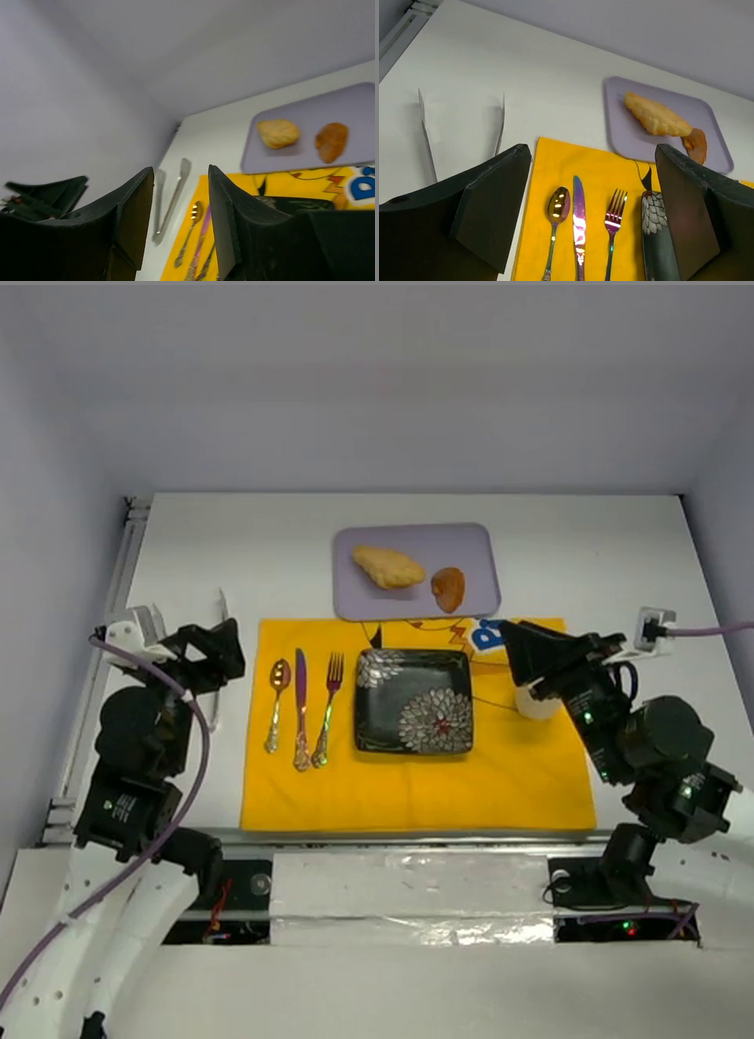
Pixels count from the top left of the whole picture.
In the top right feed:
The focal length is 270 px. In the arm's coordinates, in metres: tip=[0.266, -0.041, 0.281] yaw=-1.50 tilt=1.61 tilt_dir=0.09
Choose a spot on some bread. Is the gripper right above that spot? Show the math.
Bread: pixel (657, 114)
Where the gripper would land: (517, 264)
Offset right in the image ≈ 0.217 m
Offset up in the image ≈ 0.284 m
Image right, in the arm's axes = (cos(yaw), sin(yaw)) = (cos(-1.50), sin(-1.50)) = (0.071, -0.997)
Image up, in the arm's axes = (-sin(yaw), cos(yaw)) = (0.997, 0.071)
Move = offset right × image right + offset up × image up = 0.217 × (0.071, -0.997) + 0.284 × (0.997, 0.071) = (0.299, -0.196) m
New position = tip + move = (0.266, -0.041) + (0.299, -0.196) = (0.565, -0.237) m
Length of the move = √(0.299² + (-0.196)²) = 0.358 m
Lined up (within 0.02 m)? 0.358 ≥ 0.02, so no
